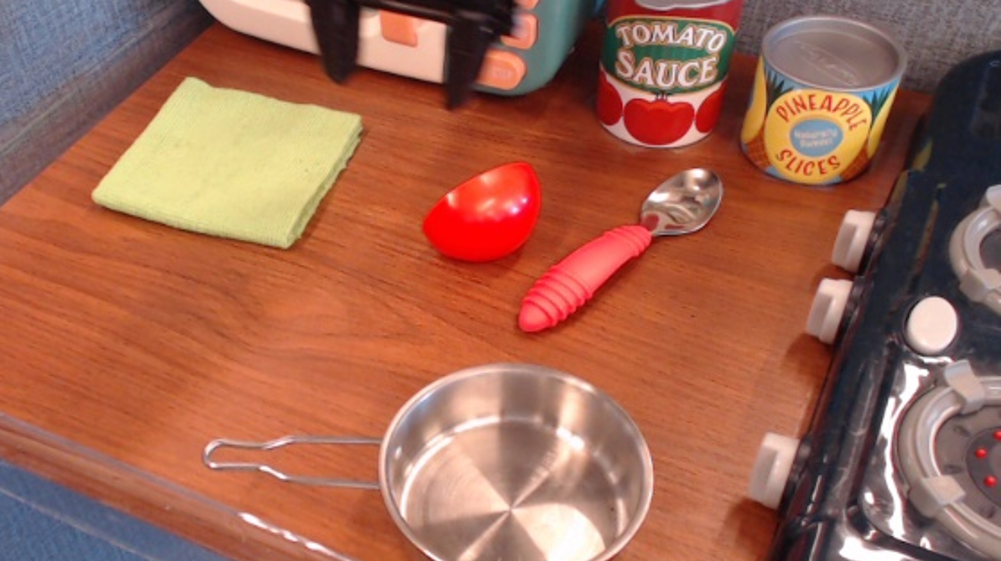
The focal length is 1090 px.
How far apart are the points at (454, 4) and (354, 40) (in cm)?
6.2
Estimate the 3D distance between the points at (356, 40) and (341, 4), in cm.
2.9
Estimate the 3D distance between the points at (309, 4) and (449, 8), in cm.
6.0
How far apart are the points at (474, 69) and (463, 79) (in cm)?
0.7
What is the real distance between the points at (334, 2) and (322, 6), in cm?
0.6
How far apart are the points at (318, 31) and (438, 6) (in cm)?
5.5
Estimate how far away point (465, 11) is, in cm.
43.8
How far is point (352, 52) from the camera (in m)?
0.492
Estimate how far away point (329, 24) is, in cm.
46.4
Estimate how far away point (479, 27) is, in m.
0.440
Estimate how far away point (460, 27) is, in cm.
44.2
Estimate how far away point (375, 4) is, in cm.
46.0
